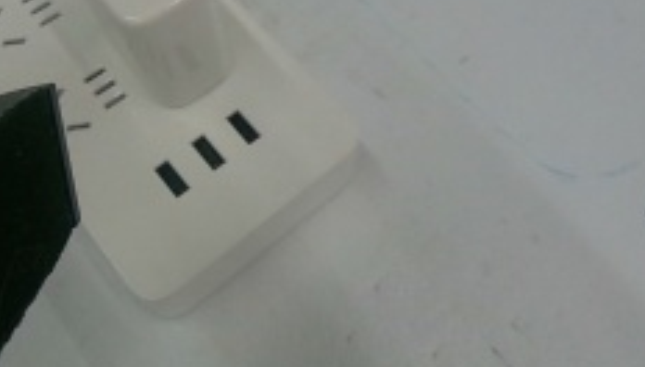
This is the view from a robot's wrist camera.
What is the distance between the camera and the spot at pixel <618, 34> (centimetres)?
~25.2cm
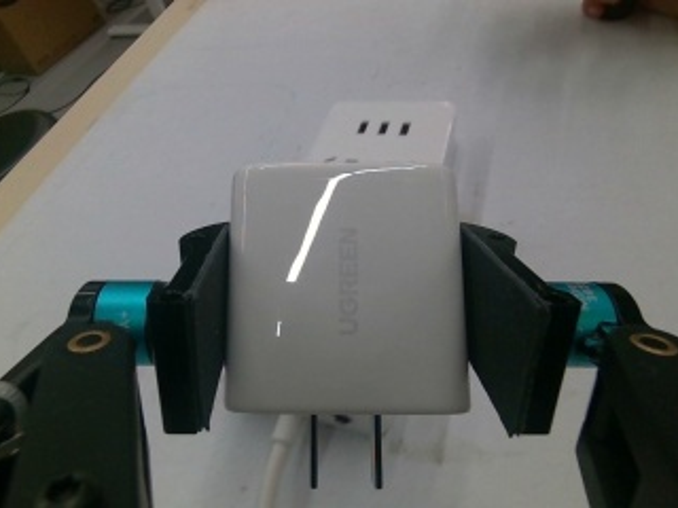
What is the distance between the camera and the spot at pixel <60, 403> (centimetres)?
~5.5cm
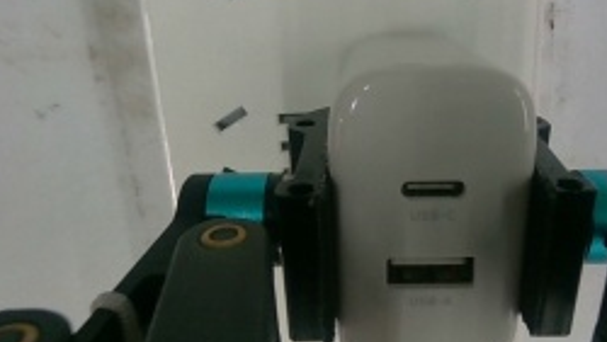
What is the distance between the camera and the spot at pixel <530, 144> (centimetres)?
~6.3cm
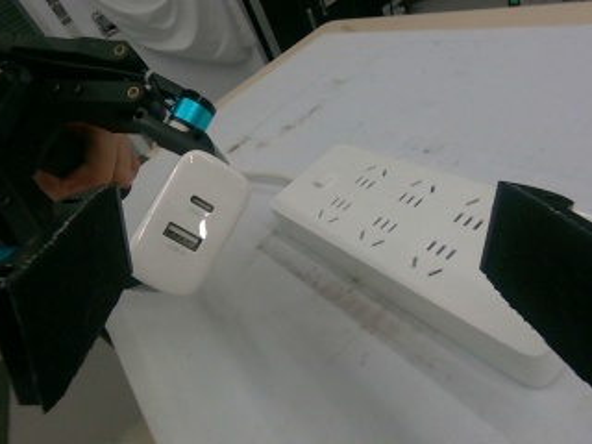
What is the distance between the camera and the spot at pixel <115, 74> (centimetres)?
~16.3cm
